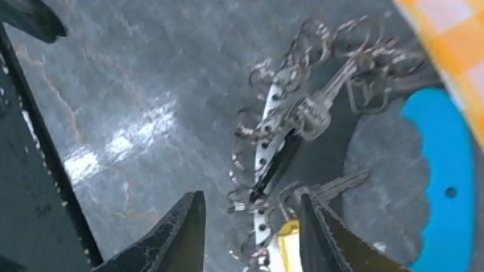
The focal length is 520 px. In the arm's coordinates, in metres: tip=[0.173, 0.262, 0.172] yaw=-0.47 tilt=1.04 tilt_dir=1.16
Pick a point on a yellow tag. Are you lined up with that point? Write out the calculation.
Yellow tag: at (289, 235)
Spot straight below the gripper: (284, 214)
Error right in the picture ≈ 0.003 m
Error up in the picture ≈ -0.012 m
Picture right, in the arm's axes = (cos(yaw), sin(yaw)) = (cos(-0.47), sin(-0.47)) = (0.892, -0.453)
Picture up, in the arm's axes = (-sin(yaw), cos(yaw)) = (0.453, 0.892)
Move = error right × picture right + error up × picture up = 0.003 × (0.892, -0.453) + (-0.012) × (0.453, 0.892) = (-0.003, -0.012) m
Goal = tip + move = (0.173, 0.262) + (-0.003, -0.012) = (0.170, 0.250) m
Length of the move = √((-0.003)² + (-0.012)²) = 0.012 m
Lined up (within 0.02 m)? 0.012 < 0.02, so yes
